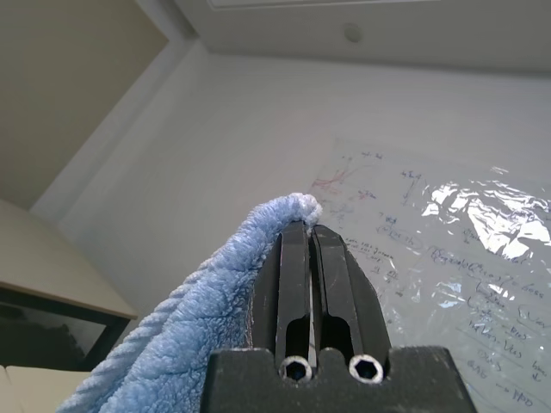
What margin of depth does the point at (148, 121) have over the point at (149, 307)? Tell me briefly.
0.74 m more distance.
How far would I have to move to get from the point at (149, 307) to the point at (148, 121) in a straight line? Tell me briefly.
About 1.35 m, straight-line.
